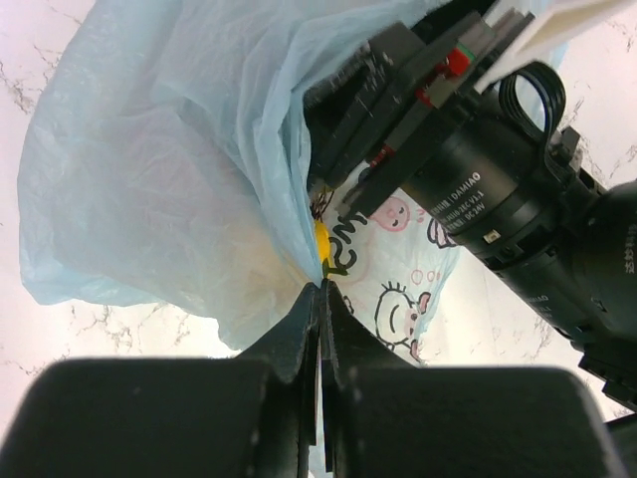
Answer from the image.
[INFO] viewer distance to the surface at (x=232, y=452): 2.9 centimetres
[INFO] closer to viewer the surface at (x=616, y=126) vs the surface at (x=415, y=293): The surface at (x=415, y=293)
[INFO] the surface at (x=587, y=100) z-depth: 40.1 centimetres
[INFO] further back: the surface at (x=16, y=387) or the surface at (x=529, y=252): The surface at (x=16, y=387)
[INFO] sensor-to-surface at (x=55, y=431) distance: 3.0 centimetres
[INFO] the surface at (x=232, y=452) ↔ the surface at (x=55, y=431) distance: 1.4 centimetres
